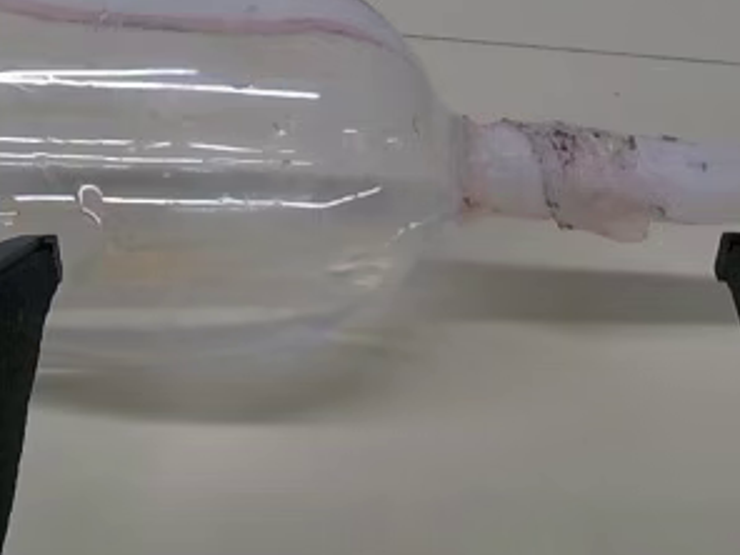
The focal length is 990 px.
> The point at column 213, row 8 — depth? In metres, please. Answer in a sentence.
The point at column 213, row 8 sits 0.17m from the camera.
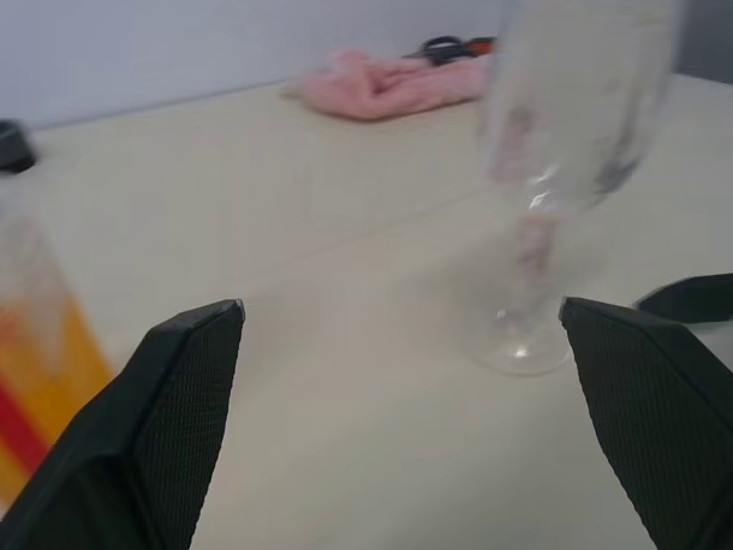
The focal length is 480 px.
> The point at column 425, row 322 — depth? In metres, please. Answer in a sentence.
The point at column 425, row 322 sits 0.27m from the camera.
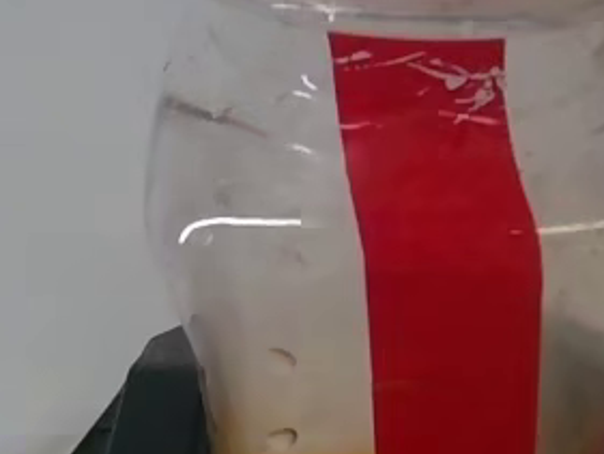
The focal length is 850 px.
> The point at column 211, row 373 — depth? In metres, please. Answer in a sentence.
The point at column 211, row 373 sits 0.07m from the camera.
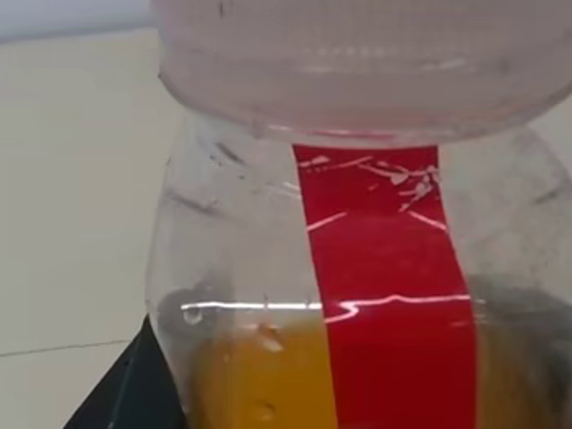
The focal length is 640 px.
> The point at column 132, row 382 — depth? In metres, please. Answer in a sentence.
The point at column 132, row 382 sits 0.07m from the camera.
